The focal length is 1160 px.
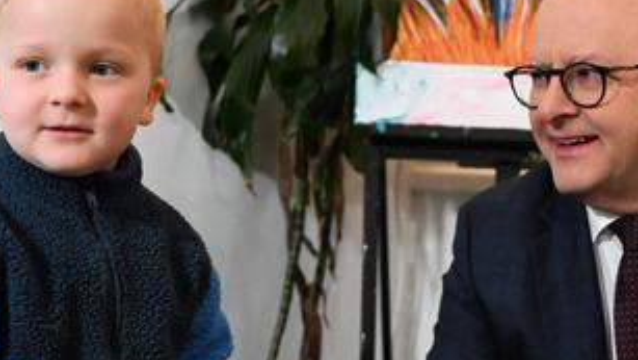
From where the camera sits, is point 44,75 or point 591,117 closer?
point 44,75

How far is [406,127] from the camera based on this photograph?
7.88ft

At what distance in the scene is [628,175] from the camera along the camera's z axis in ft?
5.00

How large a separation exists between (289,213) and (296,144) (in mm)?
161

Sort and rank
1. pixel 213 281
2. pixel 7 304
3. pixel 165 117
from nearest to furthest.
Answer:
pixel 7 304, pixel 213 281, pixel 165 117

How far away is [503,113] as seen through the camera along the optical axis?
2403 millimetres

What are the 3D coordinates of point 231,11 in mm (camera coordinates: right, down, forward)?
(-194, -375, 2640)

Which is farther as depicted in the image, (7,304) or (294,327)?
(294,327)

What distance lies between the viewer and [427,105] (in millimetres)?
2409

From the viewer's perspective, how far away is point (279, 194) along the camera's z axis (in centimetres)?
281

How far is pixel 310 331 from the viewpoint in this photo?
2.67 m

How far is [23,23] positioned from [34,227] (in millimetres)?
198

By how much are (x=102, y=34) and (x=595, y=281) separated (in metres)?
0.70

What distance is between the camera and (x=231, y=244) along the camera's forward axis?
2730mm

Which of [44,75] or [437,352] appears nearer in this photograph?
[44,75]

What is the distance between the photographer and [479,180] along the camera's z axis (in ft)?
9.75

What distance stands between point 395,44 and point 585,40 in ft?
3.04

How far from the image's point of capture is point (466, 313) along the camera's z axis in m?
1.55

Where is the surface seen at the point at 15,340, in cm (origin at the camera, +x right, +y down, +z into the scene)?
(-29, 15, 110)

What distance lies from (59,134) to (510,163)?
141 cm

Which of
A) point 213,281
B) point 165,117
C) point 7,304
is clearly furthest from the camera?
point 165,117

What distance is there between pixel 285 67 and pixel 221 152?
359 millimetres

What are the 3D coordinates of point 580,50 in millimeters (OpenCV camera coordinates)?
(347, -170, 1546)
